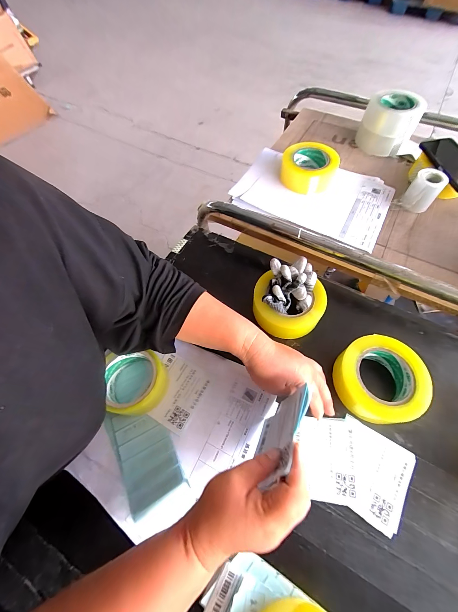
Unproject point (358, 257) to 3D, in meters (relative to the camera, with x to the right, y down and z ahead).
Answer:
(0.233, -0.087, 0.433)

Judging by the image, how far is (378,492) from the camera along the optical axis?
12.88 inches

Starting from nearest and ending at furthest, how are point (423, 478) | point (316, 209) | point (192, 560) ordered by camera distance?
point (192, 560) < point (423, 478) < point (316, 209)

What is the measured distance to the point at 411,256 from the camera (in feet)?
1.564

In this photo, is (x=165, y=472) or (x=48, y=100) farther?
(x=48, y=100)

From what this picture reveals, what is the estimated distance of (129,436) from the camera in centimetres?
37.9

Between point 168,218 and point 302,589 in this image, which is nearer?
point 302,589

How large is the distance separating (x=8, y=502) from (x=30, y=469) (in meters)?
0.025

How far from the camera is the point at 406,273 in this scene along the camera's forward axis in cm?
40.8

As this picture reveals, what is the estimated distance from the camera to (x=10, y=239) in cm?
17.5

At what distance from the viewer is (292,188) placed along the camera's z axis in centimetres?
56.4

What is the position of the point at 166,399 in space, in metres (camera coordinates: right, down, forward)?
(-0.098, 0.149, 0.403)

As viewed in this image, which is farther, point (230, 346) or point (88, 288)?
point (230, 346)

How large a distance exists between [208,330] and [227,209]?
0.916 feet

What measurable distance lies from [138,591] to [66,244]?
0.294 meters

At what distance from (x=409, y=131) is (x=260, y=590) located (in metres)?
0.927

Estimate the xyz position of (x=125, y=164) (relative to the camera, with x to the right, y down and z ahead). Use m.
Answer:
(-0.739, -1.026, 1.844)

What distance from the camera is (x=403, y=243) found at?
490 millimetres

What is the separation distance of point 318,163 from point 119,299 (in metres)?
0.547

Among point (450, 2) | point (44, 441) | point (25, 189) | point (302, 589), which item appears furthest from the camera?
point (450, 2)

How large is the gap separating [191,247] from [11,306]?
1.338 feet

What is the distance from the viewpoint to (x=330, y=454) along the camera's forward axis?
35.4cm

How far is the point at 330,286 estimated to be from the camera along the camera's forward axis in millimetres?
504
